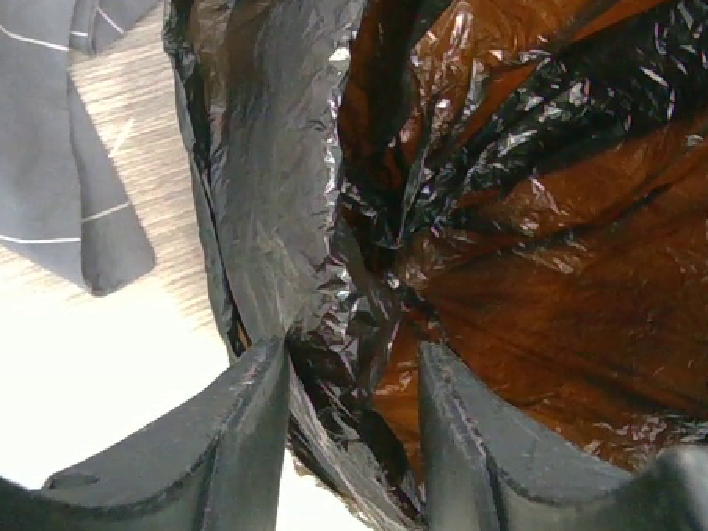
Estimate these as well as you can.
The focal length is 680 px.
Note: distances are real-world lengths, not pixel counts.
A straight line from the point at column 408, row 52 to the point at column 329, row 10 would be 9.7 centimeters long.
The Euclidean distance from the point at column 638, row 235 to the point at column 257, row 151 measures 21.7 centimeters.
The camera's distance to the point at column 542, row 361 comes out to 31.7 centimeters.
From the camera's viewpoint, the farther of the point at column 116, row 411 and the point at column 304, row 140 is the point at column 116, row 411.
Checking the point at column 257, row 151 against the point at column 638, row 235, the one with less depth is the point at column 257, row 151.
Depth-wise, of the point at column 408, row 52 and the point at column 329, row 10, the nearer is the point at column 329, row 10.
